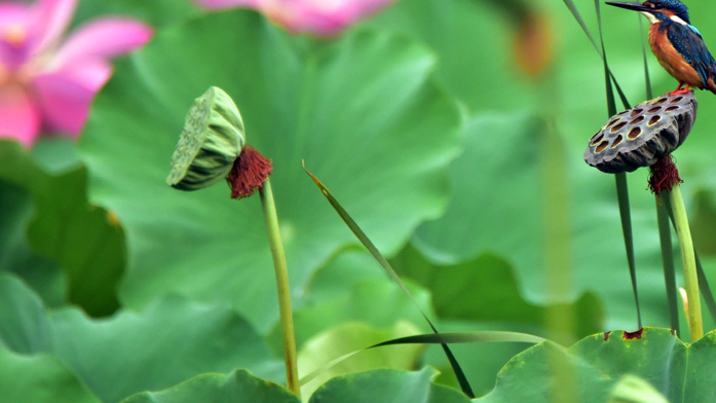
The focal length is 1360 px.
In terms of distance to the camera, which is greater: the lotus seed pod near <642, 134> or the grass blade near <435, 338>? -> In terms of distance to the camera, between the lotus seed pod near <642, 134> and the grass blade near <435, 338> the larger belongs to the grass blade.
I'm curious how long the green seed pod near <208, 142> is. No need to be exact. -> The estimated length of the green seed pod near <208, 142> is 9 cm.
Along whichever side is longest, how long is the lotus seed pod near <642, 134>? No need to be exact. -> In the real world, the longest dimension of the lotus seed pod near <642, 134> is about 10 cm.
The green seed pod near <208, 142> is how far from the camera? No need to be exact. -> The camera's distance to the green seed pod near <208, 142> comes out to 117 cm.
From the lotus seed pod near <642, 134>, how far is the grass blade near <435, 338>? No need to be exact. -> From the lotus seed pod near <642, 134> to the grass blade near <435, 338> it is 30 cm.
